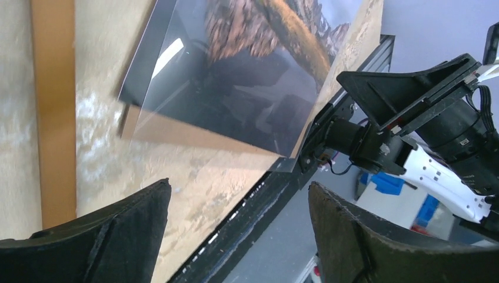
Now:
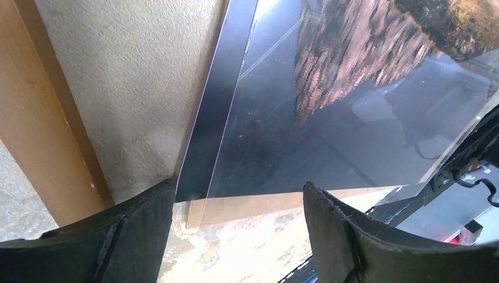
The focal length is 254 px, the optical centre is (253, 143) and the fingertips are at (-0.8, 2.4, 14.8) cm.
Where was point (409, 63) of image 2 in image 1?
[267, 47]
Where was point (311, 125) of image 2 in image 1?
[214, 70]
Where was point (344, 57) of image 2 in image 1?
[231, 26]
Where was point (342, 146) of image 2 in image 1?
[234, 97]
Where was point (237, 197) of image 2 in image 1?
[164, 117]
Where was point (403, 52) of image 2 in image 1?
[263, 38]
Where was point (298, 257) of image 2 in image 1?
[208, 221]
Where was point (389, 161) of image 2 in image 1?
[267, 125]
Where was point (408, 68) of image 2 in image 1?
[268, 51]
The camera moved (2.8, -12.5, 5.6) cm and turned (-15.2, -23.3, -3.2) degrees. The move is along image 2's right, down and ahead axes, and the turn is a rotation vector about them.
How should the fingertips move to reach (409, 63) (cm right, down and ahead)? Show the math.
Match in image 1: (267, 47)
Lens distortion: small
Without the rotation = (267, 47) rotated by (15.2, 23.3, 3.2) degrees = (402, -58)
Parallax in y = -58 - 63 = -121 px
Pixels from centre = -58 - 143 = -201 px
Depth = (focal length * move down - pixels from centre * move ahead) / parallax = (254 * (-12.5) - (-201) * 5.6) / (-121) = (-3175 - (-1125.6)) / (-121) = -2049.4 / (-121) = 16.9 cm
Right of the camera = (x - centre x) * depth / focal length = (409 - 253) * 16.9 / 254 = 10.4 cm
Down from the camera = (y - centre y) * depth / focal length = (63 - 143) * 16.9 / 254 = -5.3 cm
Offset = (right, down, depth) - fingertips = (10.4, -5.3, 16.9) - (-0.8, 2.4, 14.8) = (11.2, -7.7, 2.1) cm
Is that point where the fingertips would close? no
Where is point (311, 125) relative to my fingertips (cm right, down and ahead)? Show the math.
Match in image 1: (214, 70)
Lens distortion: small
Without the rotation = (214, 70) rotated by (15.2, 23.3, 3.2) degrees = (328, -14)
Parallax in y = -14 - 125 = -139 px
Pixels from centre = -14 - 143 = -157 px
Depth = (focal length * move down - pixels from centre * move ahead) / parallax = (254 * (-12.5) - (-157) * 5.6) / (-139) = (-3175 - (-879.2)) / (-139) = -2295.8 / (-139) = 16.5 cm
Right of the camera = (x - centre x) * depth / focal length = (311 - 253) * 16.5 / 254 = 3.8 cm
Down from the camera = (y - centre y) * depth / focal length = (125 - 143) * 16.5 / 254 = -1.2 cm
Offset = (right, down, depth) - fingertips = (3.8, -1.2, 16.5) - (-0.8, 2.4, 14.8) = (4.6, -3.6, 1.7) cm
Is that point where the fingertips would close? no
